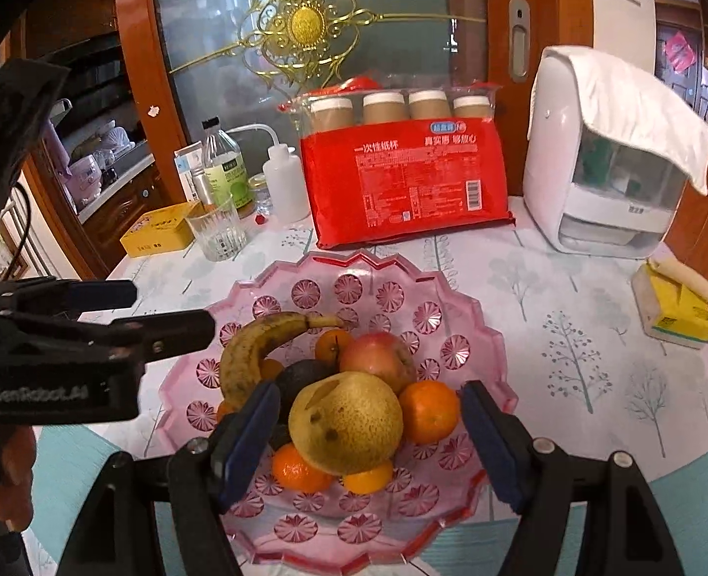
Query: For the log: distance between the dark avocado seen at column 302, row 374 and the red apple seen at column 384, row 354 (mm)? Format: JSON
Result: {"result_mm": 65}
Query: Quick one: how much further out is the spotted banana seen at column 250, row 354 than pixel column 373, row 530 (mm)? Format: JSON
Result: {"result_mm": 79}
Query: Can you tell how far pixel column 402, row 164 is from the camera (mm)? Format: JSON
Result: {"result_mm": 351}
Query: Please verify whether the lens is less than 100 millimetres from the dark avocado seen at column 302, row 374. Format: JSON
Result: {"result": false}
Query: Find the depth of pixel column 293, row 217. (Unit: mm) Format: JSON
Result: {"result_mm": 488}
